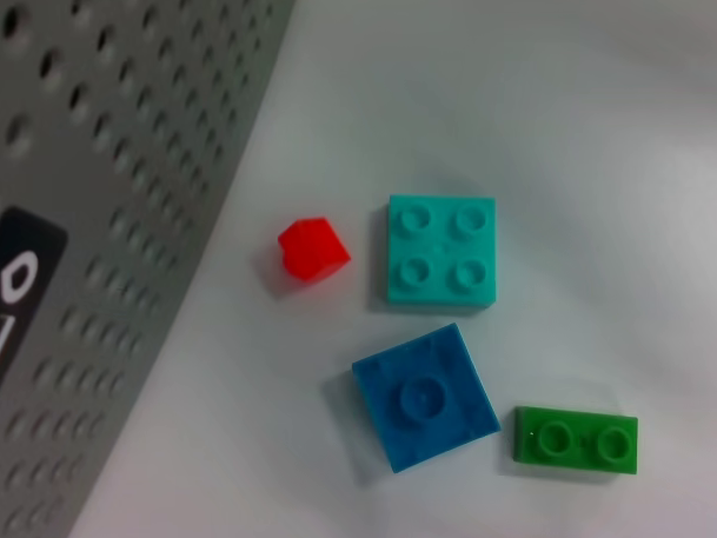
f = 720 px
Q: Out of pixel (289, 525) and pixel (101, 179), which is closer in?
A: From the camera's viewpoint, the closer of pixel (289, 525) and pixel (101, 179) is pixel (101, 179).
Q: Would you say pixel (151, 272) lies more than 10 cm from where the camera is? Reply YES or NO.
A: YES.
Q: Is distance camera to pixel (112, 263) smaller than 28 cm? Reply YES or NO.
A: YES.
